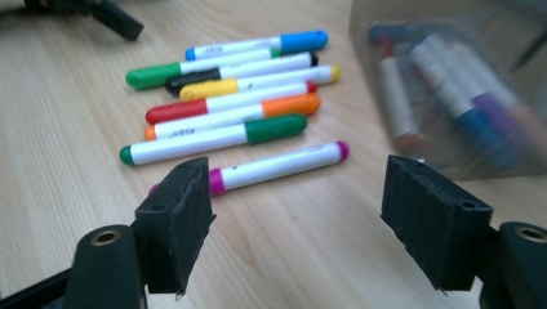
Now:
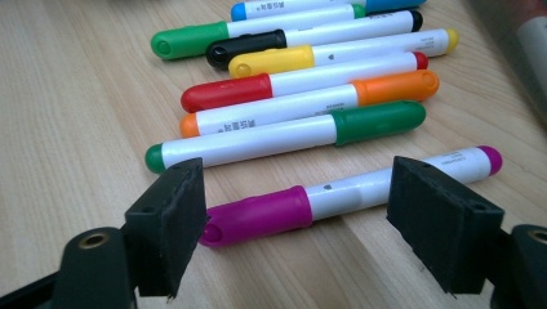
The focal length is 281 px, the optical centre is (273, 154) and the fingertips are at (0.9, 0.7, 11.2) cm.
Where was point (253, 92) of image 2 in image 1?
[195, 110]
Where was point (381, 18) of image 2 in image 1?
[287, 58]
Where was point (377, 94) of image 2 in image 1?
[275, 110]
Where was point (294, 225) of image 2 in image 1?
[213, 193]
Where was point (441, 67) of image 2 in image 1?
[331, 91]
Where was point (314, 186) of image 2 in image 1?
[227, 167]
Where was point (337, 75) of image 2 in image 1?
[252, 98]
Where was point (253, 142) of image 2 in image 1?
[193, 143]
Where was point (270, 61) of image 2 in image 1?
[208, 89]
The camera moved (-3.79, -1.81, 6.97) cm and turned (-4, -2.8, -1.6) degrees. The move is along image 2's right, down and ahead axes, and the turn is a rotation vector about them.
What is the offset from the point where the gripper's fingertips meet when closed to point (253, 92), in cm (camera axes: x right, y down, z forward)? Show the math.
In image 1: (195, 110)
Lens distortion: small
Without the rotation = (195, 110) rotated by (4, 2.8, 1.6) degrees = (210, 88)
Parallax in x = 210 - 253 = -43 px
Pixels from centre = 210 - 273 = -63 px
Depth = (focal length * move right - pixels from centre * move ahead) / parallax = (281 * (-3.79) - (-63) * 6.97) / (-43) = (-1064.99 - (-439.11)) / (-43) = -625.88 / (-43) = 14.6 cm
Right of the camera = (x - centre x) * depth / focal length = (253 - 273) * 14.6 / 281 = -1.0 cm
Down from the camera = (y - centre y) * depth / focal length = (92 - 154) * 14.6 / 281 = -3.2 cm
From the fingertips = (right, down, depth) - fingertips = (-1.0, -3.2, 14.6) - (0.9, 0.7, 11.2) = (-1.9, -3.9, 3.4) cm
Would closing now pinch that exact spot? no
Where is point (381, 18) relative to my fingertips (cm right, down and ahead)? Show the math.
In image 1: (287, 58)
Lens distortion: small
Without the rotation = (287, 58) rotated by (4, 2.8, 1.6) degrees = (304, 36)
Parallax in x = 304 - 381 = -77 px
Pixels from centre = 304 - 273 = 31 px
Depth = (focal length * move right - pixels from centre * move ahead) / parallax = (281 * (-3.79) - 31 * 6.97) / (-77) = (-1064.99 - 216.07) / (-77) = -1281.06 / (-77) = 16.6 cm
Right of the camera = (x - centre x) * depth / focal length = (381 - 273) * 16.6 / 281 = 6.4 cm
Down from the camera = (y - centre y) * depth / focal length = (18 - 154) * 16.6 / 281 = -8.0 cm
From the fingertips = (right, down, depth) - fingertips = (6.4, -8.0, 16.6) - (0.9, 0.7, 11.2) = (5.5, -8.7, 5.4) cm
Would closing now pinch that exact spot? no
